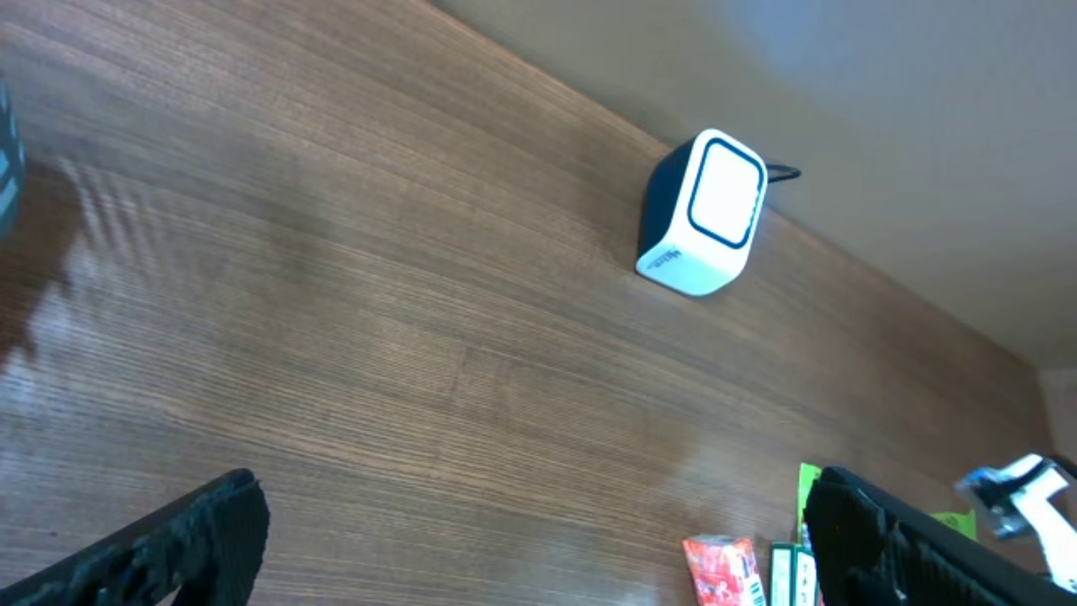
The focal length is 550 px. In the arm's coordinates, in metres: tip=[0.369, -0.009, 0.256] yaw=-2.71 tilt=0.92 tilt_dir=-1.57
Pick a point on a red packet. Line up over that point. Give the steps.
Red packet: at (719, 556)
Spot straight below the gripper: (314, 500)
Offset right in the image ≈ 0.284 m
Offset up in the image ≈ -0.037 m
Image right, in the arm's axes = (cos(yaw), sin(yaw)) = (cos(-2.71), sin(-2.71)) = (-0.908, -0.418)
Image up, in the arm's axes = (-sin(yaw), cos(yaw)) = (0.418, -0.908)
Move = offset right × image right + offset up × image up = 0.284 × (-0.908, -0.418) + (-0.037) × (0.418, -0.908) = (-0.273, -0.085) m
Goal = tip + move = (0.369, -0.009) + (-0.273, -0.085) = (0.096, -0.094) m
Length of the move = √((-0.273)² + (-0.085)²) = 0.286 m
Already lined up (within 0.02 m)? 0.286 ≥ 0.02, so no
